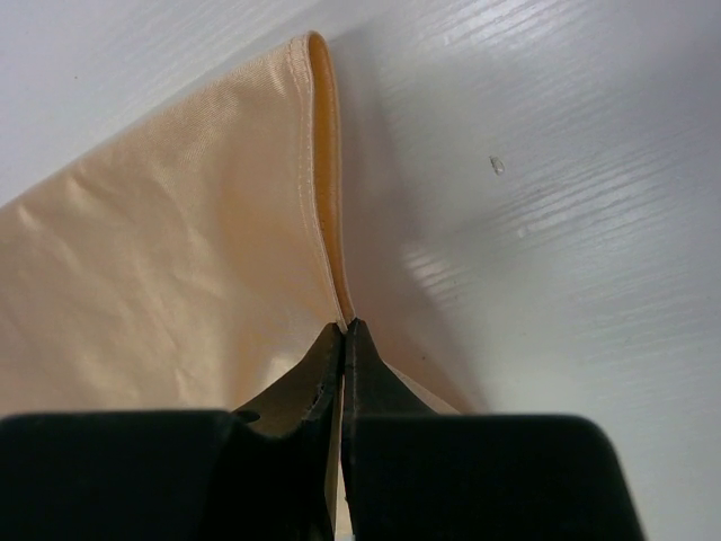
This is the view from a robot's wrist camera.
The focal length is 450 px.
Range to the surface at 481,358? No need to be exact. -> 20 cm
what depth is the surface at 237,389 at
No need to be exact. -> 23 cm
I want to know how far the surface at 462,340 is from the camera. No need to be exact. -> 20 cm
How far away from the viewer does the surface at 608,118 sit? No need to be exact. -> 15 cm
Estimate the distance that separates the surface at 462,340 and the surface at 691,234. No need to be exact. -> 9 cm
